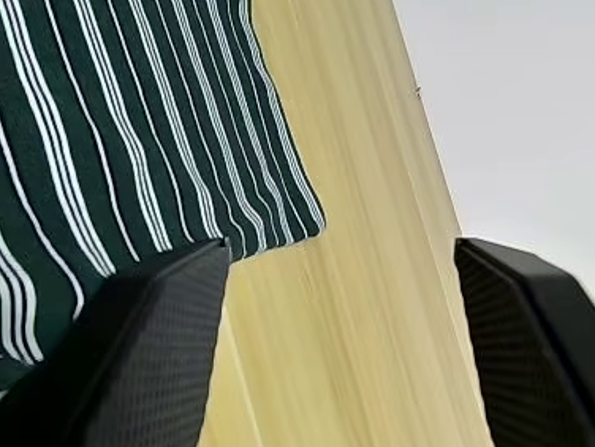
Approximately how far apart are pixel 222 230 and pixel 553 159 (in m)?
0.589

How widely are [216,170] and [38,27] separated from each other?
0.097 metres

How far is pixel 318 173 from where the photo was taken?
1.166 feet

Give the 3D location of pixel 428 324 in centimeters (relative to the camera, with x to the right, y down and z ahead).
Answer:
(12.9, 9.9, 46.7)

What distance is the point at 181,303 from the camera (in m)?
0.082

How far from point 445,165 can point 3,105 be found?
0.653 meters

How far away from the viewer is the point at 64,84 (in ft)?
0.610

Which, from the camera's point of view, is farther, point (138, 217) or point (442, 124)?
point (442, 124)

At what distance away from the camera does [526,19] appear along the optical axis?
0.666 meters

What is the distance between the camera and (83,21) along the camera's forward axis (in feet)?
0.664

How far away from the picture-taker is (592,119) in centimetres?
63.0

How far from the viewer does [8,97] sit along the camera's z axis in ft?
0.546

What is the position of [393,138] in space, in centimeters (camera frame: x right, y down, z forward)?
(10.9, -9.6, 53.2)

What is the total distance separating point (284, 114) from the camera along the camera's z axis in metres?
0.332

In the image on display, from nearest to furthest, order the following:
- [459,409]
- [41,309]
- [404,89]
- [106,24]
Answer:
[41,309] < [106,24] < [459,409] < [404,89]

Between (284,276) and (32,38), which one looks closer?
(32,38)

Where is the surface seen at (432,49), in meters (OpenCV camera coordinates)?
(0.213, -0.274, 0.732)

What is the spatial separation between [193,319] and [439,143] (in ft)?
2.295

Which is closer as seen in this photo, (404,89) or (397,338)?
(397,338)

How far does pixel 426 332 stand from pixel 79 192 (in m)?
0.361

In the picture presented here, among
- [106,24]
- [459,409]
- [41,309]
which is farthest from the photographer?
[459,409]

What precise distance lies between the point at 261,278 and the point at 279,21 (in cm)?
21.5

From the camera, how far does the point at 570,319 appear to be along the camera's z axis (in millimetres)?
63
